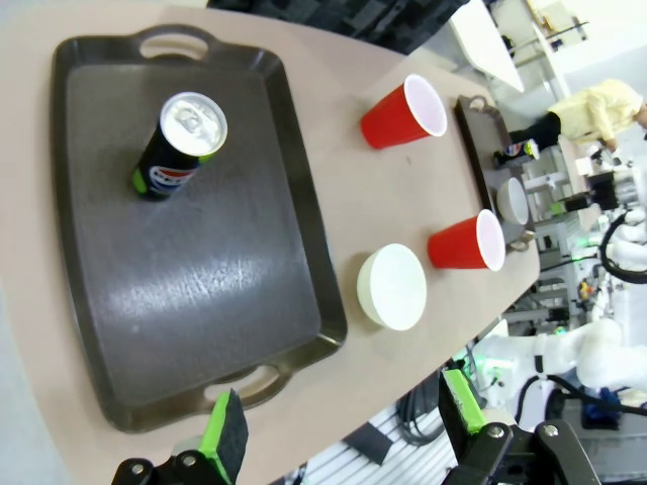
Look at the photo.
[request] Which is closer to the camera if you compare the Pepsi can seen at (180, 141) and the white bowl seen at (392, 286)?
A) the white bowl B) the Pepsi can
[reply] B
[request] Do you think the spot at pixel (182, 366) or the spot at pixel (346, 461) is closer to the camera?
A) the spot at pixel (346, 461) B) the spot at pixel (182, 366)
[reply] B
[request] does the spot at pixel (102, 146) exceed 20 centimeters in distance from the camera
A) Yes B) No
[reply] A
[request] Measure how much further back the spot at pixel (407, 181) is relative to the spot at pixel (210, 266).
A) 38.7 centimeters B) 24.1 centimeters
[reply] B
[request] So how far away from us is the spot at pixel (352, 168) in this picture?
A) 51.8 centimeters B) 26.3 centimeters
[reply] A
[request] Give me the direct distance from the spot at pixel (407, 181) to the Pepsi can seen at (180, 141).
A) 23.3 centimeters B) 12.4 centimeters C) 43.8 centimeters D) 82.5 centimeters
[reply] C
